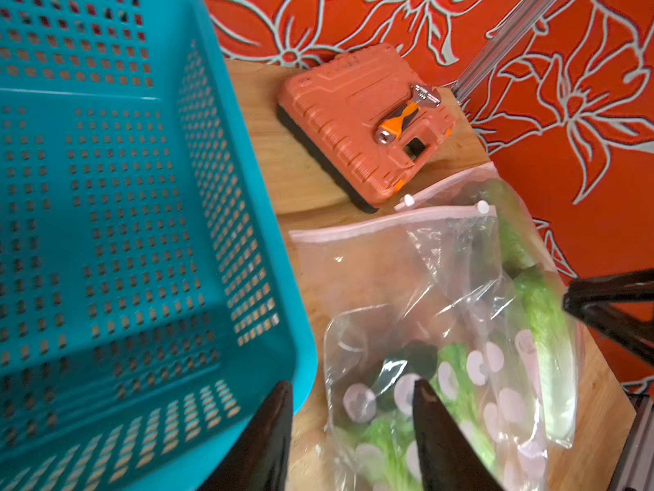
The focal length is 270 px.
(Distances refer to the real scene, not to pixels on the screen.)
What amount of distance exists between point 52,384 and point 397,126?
1.319 feet

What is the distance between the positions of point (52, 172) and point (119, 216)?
5.9cm

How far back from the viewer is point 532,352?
11.56 inches

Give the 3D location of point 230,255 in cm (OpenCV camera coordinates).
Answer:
(-8.0, 0.8, 24.2)

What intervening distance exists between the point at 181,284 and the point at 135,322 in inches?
1.60

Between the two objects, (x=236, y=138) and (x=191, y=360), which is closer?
(x=236, y=138)

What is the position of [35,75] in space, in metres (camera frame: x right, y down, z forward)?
(-0.254, -0.140, 0.262)

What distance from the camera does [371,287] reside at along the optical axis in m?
0.336

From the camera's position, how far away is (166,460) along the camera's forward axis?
0.142m

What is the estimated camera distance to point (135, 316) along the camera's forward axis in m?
0.239

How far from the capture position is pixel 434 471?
7.0cm

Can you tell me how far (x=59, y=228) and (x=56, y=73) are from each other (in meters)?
0.137

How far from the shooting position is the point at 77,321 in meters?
0.224

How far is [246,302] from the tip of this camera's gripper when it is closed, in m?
0.150

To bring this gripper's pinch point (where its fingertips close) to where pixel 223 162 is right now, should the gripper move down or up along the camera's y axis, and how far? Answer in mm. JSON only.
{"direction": "up", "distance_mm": 112}

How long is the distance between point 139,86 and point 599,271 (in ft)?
2.628

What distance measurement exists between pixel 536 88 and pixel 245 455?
0.749m

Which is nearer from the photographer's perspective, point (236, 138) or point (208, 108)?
point (236, 138)

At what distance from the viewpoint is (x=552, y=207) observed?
55.6 cm

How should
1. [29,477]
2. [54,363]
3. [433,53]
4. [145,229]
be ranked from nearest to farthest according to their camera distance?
[29,477], [54,363], [145,229], [433,53]

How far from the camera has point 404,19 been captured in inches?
17.54

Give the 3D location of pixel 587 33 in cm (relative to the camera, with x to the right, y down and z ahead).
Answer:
(47.8, -36.4, 45.1)

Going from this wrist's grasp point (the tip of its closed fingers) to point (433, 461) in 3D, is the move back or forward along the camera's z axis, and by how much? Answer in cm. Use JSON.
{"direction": "back", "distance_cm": 2.5}

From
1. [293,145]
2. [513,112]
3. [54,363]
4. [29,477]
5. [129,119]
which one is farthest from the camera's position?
[513,112]

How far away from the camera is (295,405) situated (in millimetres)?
165

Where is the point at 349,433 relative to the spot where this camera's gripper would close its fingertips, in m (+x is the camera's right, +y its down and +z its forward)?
(0.013, 0.113, 0.159)

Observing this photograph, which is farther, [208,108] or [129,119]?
[129,119]
